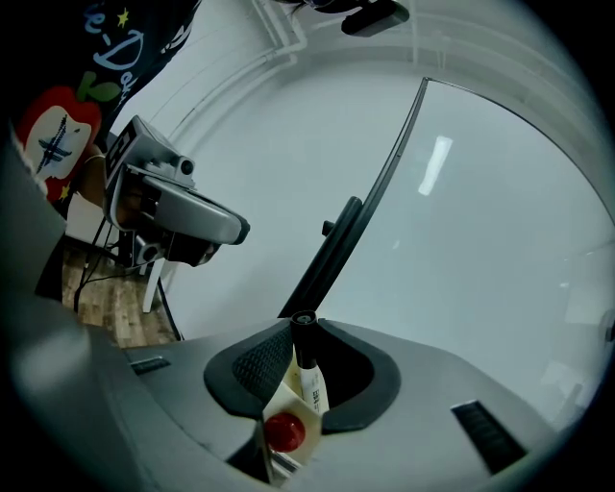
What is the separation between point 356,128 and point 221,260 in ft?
2.389

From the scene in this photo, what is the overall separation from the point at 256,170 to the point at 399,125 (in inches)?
24.95

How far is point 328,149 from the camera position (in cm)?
49.4

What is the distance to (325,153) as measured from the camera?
494mm

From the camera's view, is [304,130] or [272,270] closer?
[272,270]

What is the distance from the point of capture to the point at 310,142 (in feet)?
1.753

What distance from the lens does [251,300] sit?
1.340 ft

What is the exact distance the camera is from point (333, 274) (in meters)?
0.187

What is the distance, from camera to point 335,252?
0.189m

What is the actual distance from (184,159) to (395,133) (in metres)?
0.630

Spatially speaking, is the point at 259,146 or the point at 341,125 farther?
the point at 259,146

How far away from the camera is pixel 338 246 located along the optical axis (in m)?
0.190

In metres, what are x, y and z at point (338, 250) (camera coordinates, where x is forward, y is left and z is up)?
(0.189, -0.039, -0.008)

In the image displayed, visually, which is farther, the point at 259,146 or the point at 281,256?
the point at 259,146

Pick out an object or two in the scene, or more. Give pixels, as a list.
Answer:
- whiteboard marker [309,377]

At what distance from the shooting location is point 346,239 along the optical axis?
18.9 cm

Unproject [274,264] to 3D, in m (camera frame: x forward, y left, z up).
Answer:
(0.448, 0.109, -0.064)

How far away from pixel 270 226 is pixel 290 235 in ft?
0.302
